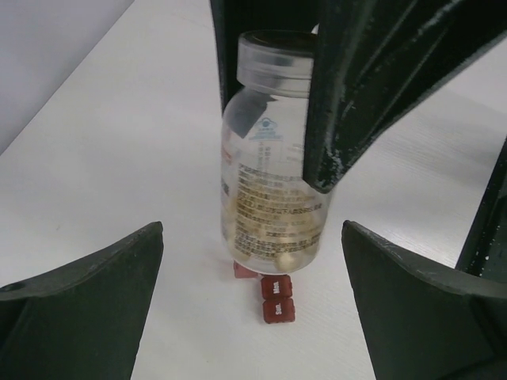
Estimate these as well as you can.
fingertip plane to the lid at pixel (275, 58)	12 millimetres
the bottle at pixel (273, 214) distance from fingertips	32 millimetres
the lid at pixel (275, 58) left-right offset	right by 8 millimetres
